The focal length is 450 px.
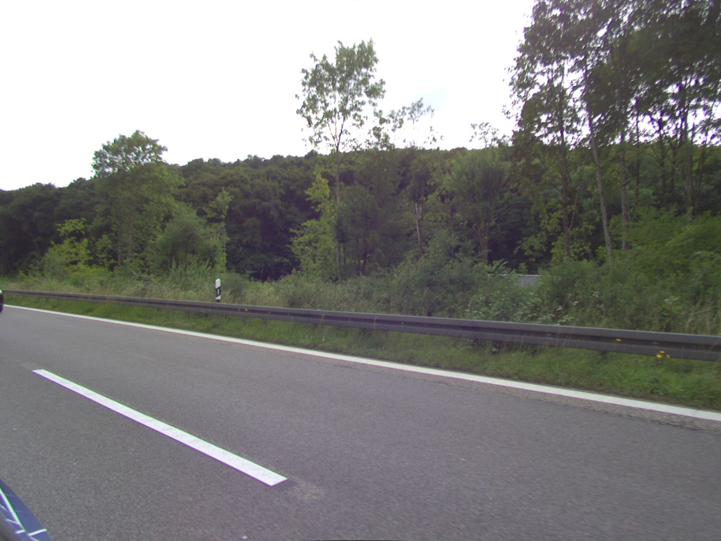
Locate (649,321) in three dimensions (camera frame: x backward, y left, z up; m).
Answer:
(-7.54, -4.82, -0.82)

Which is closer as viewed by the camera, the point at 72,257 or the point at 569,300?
the point at 569,300

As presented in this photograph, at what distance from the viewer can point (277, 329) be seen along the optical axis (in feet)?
34.0

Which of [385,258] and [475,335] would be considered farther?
[385,258]

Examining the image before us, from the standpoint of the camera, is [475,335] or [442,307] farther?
[442,307]

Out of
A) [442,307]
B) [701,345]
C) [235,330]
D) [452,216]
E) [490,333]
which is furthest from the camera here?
[452,216]

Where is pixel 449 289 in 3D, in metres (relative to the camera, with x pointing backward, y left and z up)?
(-10.58, -2.10, -0.42)

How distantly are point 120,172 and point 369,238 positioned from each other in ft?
135

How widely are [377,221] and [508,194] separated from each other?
25.9ft

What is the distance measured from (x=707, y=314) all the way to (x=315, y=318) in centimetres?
709

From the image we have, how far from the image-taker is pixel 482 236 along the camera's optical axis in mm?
26533

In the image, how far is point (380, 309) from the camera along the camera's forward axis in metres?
10.0

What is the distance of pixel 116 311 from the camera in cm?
1621

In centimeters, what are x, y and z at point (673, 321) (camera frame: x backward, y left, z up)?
(-742, -513, -81)

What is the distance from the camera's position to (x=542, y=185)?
38.5 meters

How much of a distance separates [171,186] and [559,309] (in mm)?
53433

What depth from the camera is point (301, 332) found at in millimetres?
10104

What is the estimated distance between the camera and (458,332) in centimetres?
749

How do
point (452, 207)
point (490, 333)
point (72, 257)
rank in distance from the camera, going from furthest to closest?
point (72, 257), point (452, 207), point (490, 333)

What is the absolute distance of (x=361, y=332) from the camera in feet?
30.8

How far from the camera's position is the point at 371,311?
392 inches

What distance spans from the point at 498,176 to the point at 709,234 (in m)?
10.3

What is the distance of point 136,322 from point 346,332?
28.9 feet
